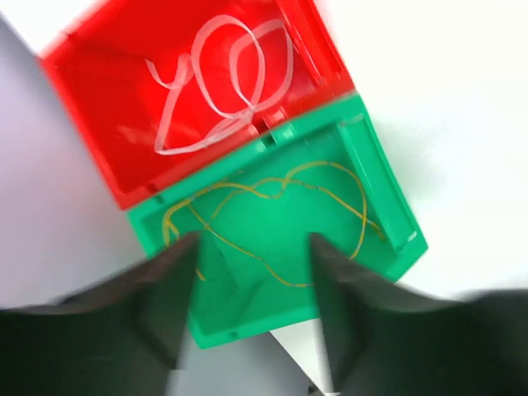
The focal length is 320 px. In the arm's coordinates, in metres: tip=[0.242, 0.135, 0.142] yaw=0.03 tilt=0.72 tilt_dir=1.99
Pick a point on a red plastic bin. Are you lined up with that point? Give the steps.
Red plastic bin: pixel (96, 66)
Where the gripper would land if lowered straight down: (309, 188)
Error right in the image ≈ -0.159 m
Error up in the image ≈ 0.097 m
Image right, in the arm's axes = (cos(yaw), sin(yaw)) = (cos(0.03), sin(0.03)) = (1.000, 0.030)
Image up, in the arm's axes = (-sin(yaw), cos(yaw)) = (-0.030, 1.000)
Move = error right × image right + error up × image up = -0.159 × (1.000, 0.030) + 0.097 × (-0.030, 1.000) = (-0.162, 0.092) m
New position = tip + move = (0.242, 0.135) + (-0.162, 0.092) = (0.080, 0.227) m
Distance to move = √((-0.162)² + 0.092²) = 0.186 m
Lined up (within 0.02 m)? 0.186 ≥ 0.02, so no
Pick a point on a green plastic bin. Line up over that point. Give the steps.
Green plastic bin: pixel (241, 301)
Where the gripper would land if lowered straight down: (309, 188)
Error right in the image ≈ -0.050 m
Error up in the image ≈ -0.096 m
Image right, in the arm's axes = (cos(yaw), sin(yaw)) = (cos(0.03), sin(0.03)) = (1.000, 0.030)
Image up, in the arm's axes = (-sin(yaw), cos(yaw)) = (-0.030, 1.000)
Move = error right × image right + error up × image up = -0.050 × (1.000, 0.030) + (-0.096) × (-0.030, 1.000) = (-0.047, -0.098) m
New position = tip + move = (0.242, 0.135) + (-0.047, -0.098) = (0.195, 0.037) m
Distance to move = √((-0.047)² + (-0.098)²) = 0.109 m
Already lined up (within 0.02 m)? 0.109 ≥ 0.02, so no
